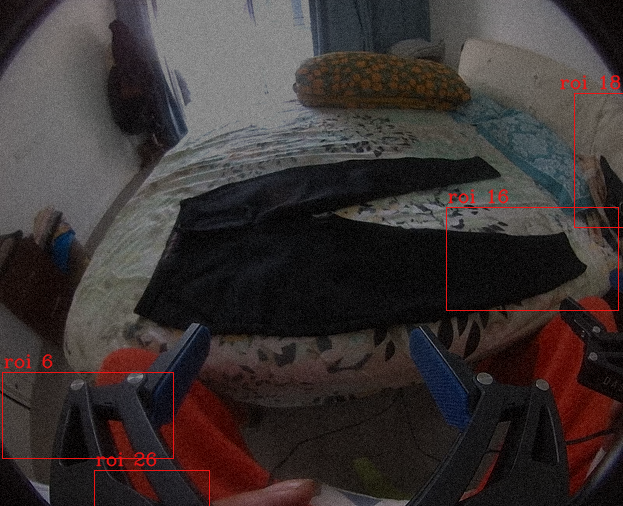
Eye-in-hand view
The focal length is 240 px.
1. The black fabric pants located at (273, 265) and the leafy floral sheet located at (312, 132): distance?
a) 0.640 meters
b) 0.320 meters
a
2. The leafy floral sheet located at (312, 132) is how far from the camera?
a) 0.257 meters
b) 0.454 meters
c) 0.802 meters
c
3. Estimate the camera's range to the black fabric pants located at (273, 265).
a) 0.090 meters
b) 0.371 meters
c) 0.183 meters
b
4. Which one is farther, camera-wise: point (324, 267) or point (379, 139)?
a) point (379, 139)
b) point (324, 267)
a
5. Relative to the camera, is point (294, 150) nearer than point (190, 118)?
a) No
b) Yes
b
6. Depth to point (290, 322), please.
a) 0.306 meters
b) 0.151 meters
a
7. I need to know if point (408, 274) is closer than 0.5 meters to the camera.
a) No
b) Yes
b
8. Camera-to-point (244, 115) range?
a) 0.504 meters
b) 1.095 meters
b
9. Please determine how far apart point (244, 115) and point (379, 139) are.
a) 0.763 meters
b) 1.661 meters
a
